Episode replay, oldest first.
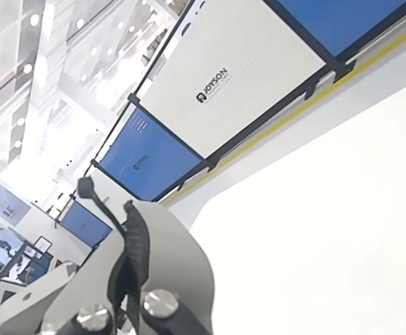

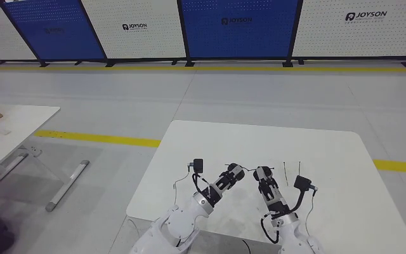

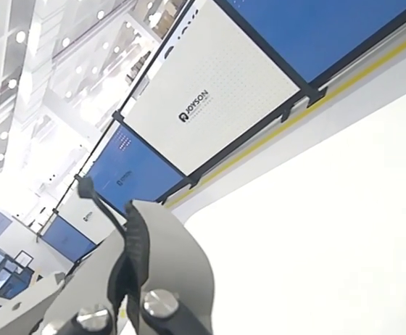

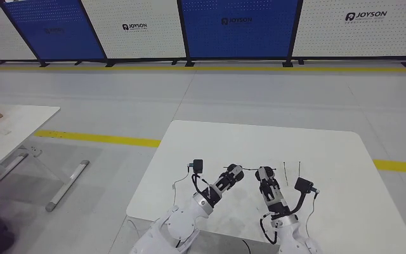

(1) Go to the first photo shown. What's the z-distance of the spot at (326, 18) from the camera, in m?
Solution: 1.99 m
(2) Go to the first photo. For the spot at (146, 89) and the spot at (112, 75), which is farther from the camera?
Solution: The spot at (112, 75)
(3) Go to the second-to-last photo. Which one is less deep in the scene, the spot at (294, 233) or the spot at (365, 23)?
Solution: The spot at (294, 233)
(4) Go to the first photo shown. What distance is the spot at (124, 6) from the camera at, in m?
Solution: 5.91 m
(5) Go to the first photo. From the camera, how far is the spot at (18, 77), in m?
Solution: 5.09 m
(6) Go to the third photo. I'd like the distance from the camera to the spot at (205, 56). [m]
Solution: 2.25 m
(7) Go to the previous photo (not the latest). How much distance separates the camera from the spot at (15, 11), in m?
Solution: 4.47 m
